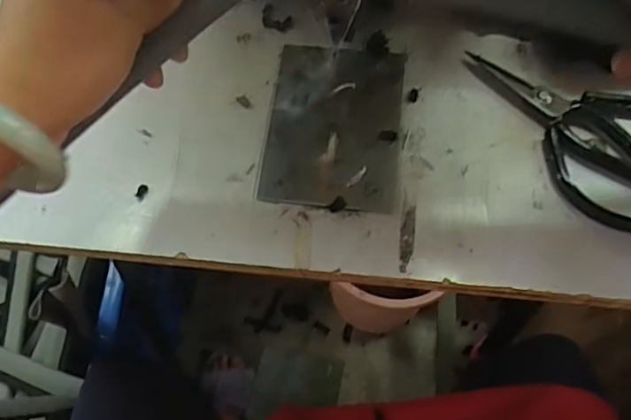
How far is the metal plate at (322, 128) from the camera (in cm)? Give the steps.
Opposite edges: (333, 49), (333, 211)
Physical size ~ 11.5 cm
Size in the image = 211 - 49 = 162 px
Focal length ~ 570 px
Depth = focal length * physical size / size in the image = 570 * 11.5 / 162 = 40.5 cm
